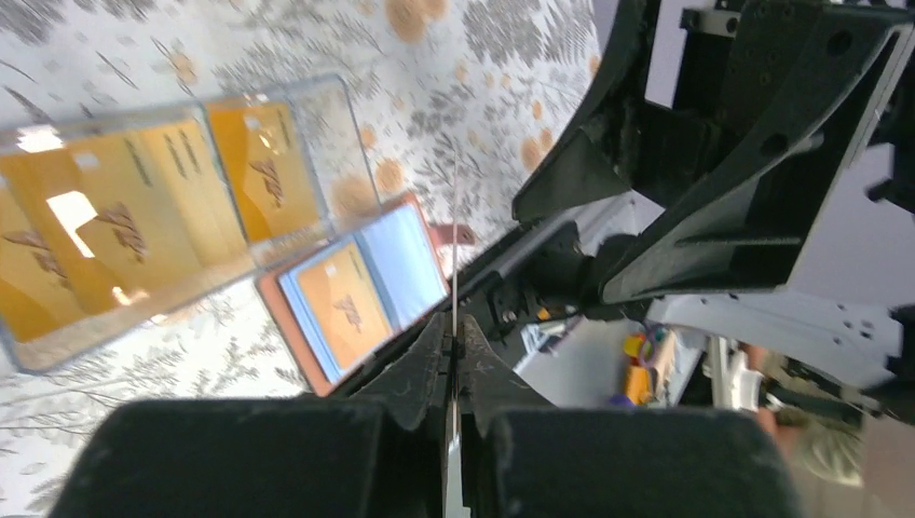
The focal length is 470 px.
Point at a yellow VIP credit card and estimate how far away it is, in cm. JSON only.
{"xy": [268, 175], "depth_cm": 31.6}
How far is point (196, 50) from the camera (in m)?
0.278
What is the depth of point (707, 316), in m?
0.448
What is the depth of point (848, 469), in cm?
119.2
